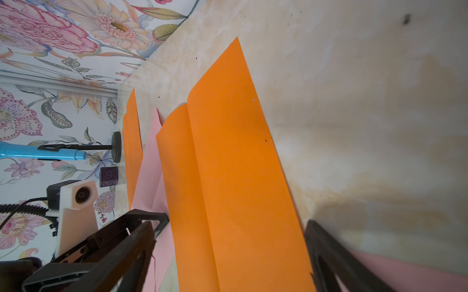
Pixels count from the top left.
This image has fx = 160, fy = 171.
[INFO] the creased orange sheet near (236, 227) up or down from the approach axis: down
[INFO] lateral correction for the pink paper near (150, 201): left
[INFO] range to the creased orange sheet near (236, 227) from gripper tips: 5.2 cm
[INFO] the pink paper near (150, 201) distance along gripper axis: 17.4 cm
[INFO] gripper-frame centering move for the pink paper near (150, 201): 15.7 cm left / 15.7 cm down
